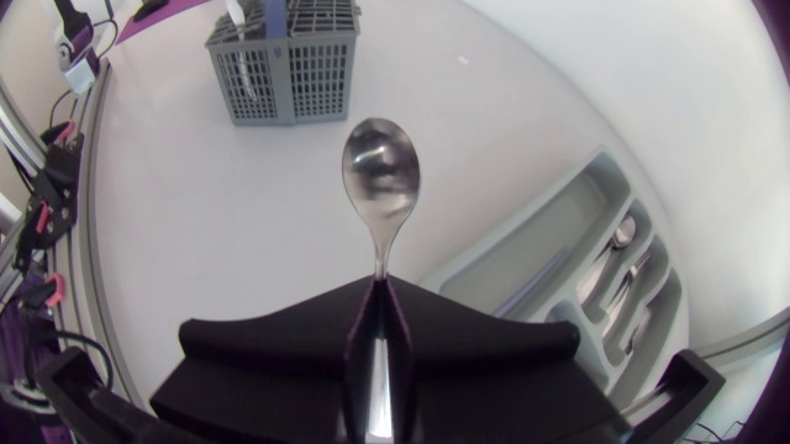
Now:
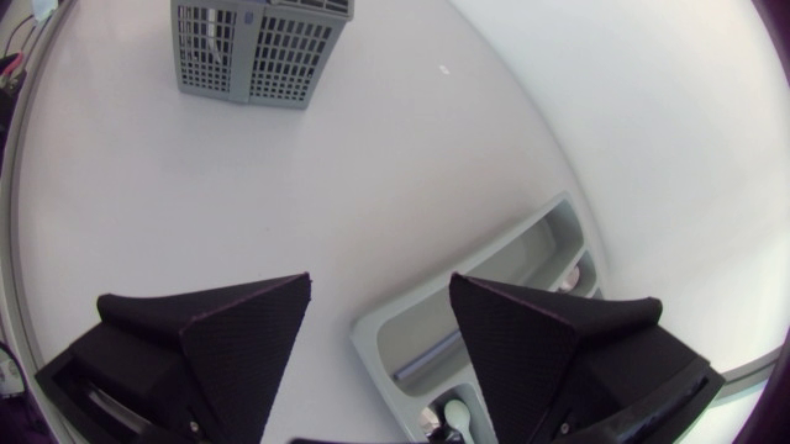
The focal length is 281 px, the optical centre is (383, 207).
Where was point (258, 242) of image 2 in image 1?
[324, 231]
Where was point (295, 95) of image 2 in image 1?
[334, 108]
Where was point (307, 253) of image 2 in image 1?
[369, 234]
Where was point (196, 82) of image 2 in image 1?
[247, 114]
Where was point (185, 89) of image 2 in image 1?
[239, 122]
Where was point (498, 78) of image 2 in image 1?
[517, 55]
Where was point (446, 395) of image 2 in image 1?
hidden
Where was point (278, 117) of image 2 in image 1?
[324, 130]
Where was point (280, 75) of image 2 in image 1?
[317, 94]
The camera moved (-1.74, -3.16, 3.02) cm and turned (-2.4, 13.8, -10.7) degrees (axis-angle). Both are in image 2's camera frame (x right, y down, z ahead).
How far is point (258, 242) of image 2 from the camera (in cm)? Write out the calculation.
Match in image 1: (324, 231)
Lens distortion: too large to triangulate
Depth ≈ 20.4 cm
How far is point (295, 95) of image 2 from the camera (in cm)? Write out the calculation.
Match in image 1: (334, 108)
Lens distortion: too large to triangulate
Depth ≈ 24.1 cm
